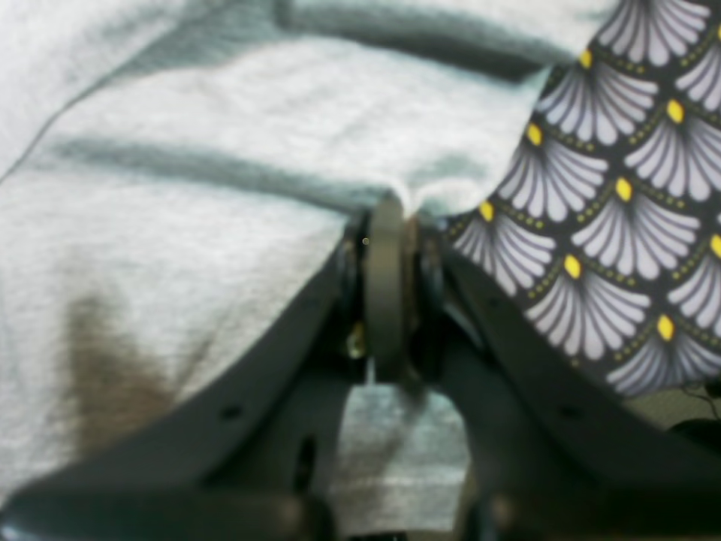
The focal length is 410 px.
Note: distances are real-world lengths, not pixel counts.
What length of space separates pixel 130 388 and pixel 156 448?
7.0 centimetres

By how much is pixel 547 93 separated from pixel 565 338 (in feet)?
0.239

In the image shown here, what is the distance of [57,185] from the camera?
0.395 ft

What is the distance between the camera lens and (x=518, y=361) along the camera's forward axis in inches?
2.57

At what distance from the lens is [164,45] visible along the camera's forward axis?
118 mm

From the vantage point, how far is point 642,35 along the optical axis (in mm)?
114

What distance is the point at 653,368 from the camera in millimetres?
107

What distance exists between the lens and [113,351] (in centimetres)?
11.5

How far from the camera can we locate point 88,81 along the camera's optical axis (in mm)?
120

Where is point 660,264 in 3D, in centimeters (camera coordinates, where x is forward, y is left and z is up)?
(10.8, -8.5, 0.2)

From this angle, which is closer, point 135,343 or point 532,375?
point 532,375

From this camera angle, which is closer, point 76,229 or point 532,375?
point 532,375

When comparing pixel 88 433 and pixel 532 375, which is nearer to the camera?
pixel 532 375

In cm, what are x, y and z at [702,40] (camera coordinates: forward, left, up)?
(11.0, -10.1, 6.8)

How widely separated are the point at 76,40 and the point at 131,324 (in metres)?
0.081

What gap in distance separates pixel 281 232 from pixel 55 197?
6.1 cm

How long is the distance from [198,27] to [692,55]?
0.465 feet

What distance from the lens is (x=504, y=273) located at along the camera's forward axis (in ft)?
0.381

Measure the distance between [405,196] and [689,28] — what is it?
0.099 metres

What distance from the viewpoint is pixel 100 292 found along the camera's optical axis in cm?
11.6

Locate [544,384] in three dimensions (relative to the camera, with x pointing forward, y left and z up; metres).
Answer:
(0.060, -0.028, -0.017)
